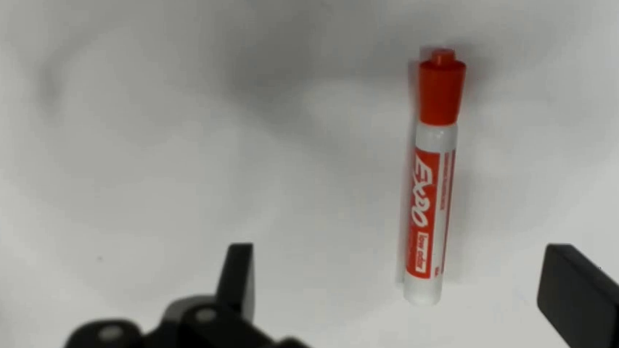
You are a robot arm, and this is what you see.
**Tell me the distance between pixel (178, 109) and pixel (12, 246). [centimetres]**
approximately 11.5 cm

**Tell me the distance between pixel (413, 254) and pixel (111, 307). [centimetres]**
approximately 15.9 cm

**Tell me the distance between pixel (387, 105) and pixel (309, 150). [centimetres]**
approximately 3.9 cm

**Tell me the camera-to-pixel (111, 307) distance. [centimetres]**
approximately 27.5 cm

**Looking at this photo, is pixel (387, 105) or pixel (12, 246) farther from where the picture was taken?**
pixel (12, 246)

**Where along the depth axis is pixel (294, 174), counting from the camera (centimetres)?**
approximately 24.0 cm

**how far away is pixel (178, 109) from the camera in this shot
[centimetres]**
approximately 22.6 cm

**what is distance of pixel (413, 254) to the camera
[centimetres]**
approximately 23.7 cm

